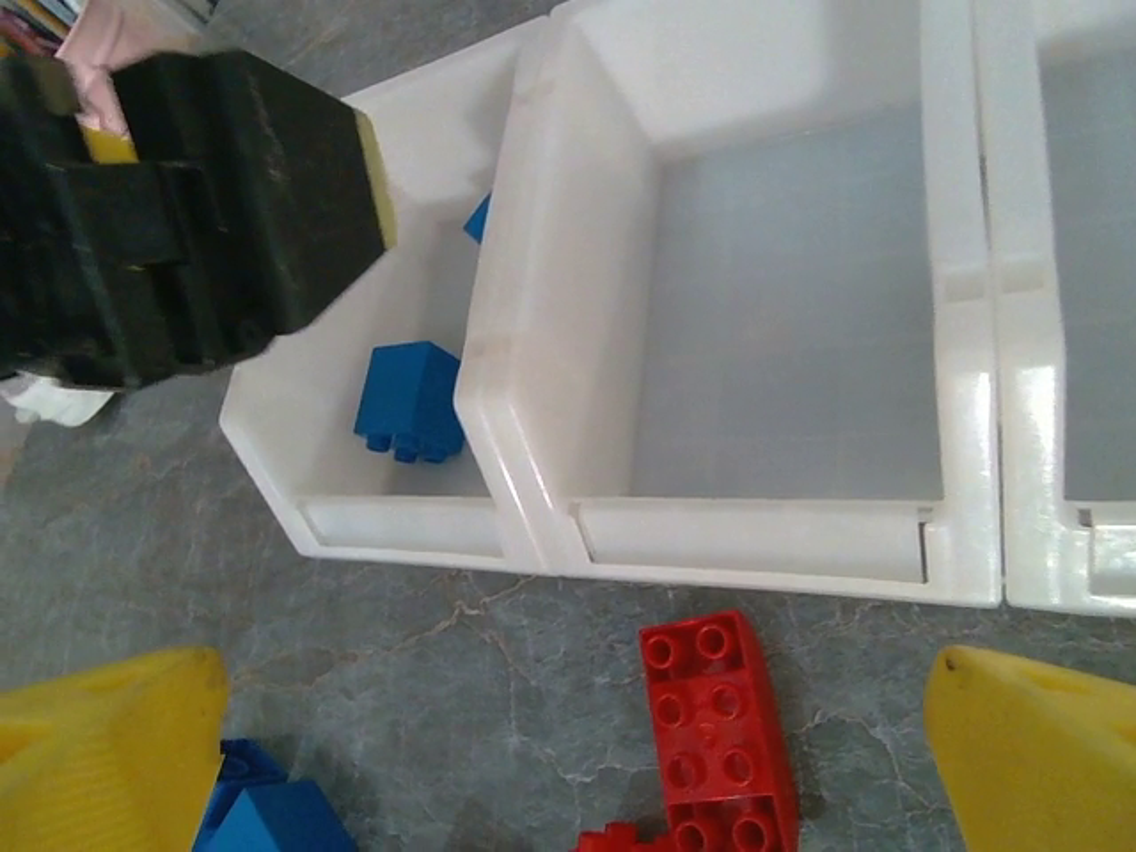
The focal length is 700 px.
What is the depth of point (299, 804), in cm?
25.5
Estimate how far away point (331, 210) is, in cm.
16.4
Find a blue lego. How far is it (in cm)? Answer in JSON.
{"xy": [409, 416], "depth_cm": 26.6}
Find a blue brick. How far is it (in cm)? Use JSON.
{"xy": [245, 767], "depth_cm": 27.9}
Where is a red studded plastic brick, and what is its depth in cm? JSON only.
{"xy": [723, 755], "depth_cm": 18.2}
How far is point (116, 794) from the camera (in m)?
0.07
